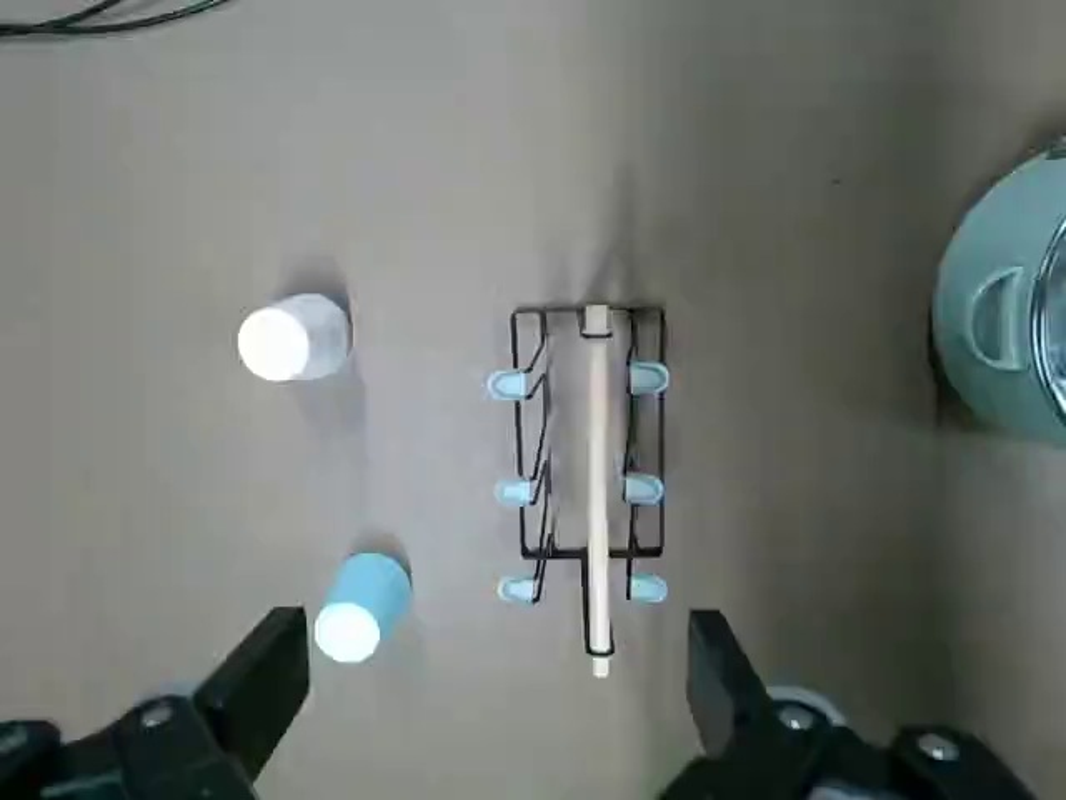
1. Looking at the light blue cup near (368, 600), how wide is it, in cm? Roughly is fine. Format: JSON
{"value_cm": 6}
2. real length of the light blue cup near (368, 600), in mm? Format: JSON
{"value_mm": 104}
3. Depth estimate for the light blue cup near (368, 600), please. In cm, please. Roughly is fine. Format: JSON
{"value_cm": 54}
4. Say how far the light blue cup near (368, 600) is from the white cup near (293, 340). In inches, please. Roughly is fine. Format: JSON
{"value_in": 9}
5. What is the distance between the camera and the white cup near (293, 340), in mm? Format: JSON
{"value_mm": 496}
